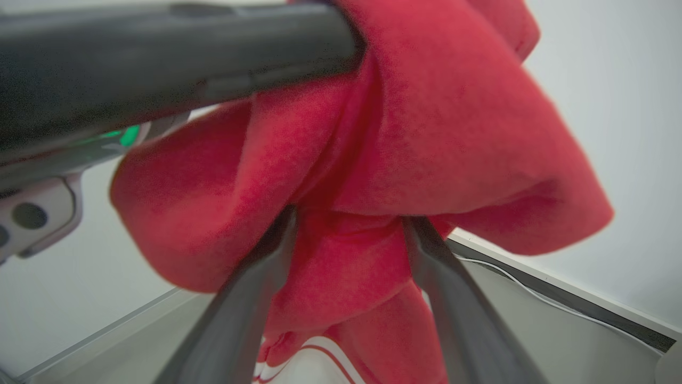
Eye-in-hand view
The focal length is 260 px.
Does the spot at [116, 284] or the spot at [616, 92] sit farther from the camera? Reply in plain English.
Seen from the camera, of the spot at [116, 284] and the spot at [616, 92] the further one is the spot at [116, 284].

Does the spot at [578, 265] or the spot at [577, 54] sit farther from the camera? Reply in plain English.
Seen from the camera, of the spot at [578, 265] and the spot at [577, 54] the further one is the spot at [578, 265].

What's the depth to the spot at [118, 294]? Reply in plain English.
The camera's distance to the spot at [118, 294] comes out to 20.1 in.

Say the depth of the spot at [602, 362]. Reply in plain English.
Relative to the camera, the spot at [602, 362] sits at a depth of 18.7 in.

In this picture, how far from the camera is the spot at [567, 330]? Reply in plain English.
The depth of the spot at [567, 330] is 21.0 in.

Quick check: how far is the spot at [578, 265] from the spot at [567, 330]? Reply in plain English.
The straight-line distance between the spot at [578, 265] and the spot at [567, 330] is 5.6 in.

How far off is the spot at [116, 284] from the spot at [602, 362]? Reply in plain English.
In the real scene, the spot at [602, 362] and the spot at [116, 284] are separated by 37.5 in, point to point.

